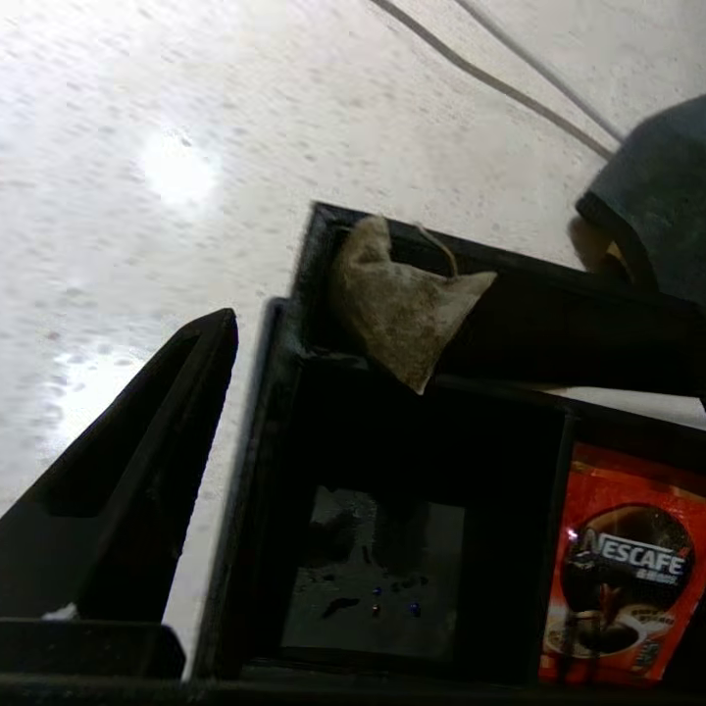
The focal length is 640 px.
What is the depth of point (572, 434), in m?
0.173
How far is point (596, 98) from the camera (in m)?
0.332
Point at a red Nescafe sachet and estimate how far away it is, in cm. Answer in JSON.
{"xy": [636, 579], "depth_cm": 20.0}
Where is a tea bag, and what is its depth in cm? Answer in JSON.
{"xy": [401, 306], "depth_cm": 15.2}
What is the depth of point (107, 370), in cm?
22.3
